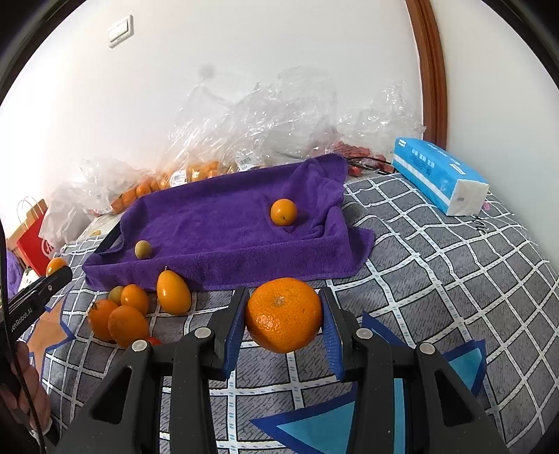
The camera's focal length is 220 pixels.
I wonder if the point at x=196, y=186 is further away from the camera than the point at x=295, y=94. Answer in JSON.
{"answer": true}

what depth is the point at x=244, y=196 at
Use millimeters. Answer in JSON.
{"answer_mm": 334}

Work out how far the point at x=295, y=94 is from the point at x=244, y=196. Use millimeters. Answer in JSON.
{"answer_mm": 176}

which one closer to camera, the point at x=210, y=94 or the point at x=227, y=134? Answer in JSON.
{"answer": "point at x=210, y=94"}

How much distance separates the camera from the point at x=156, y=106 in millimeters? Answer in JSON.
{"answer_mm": 397}

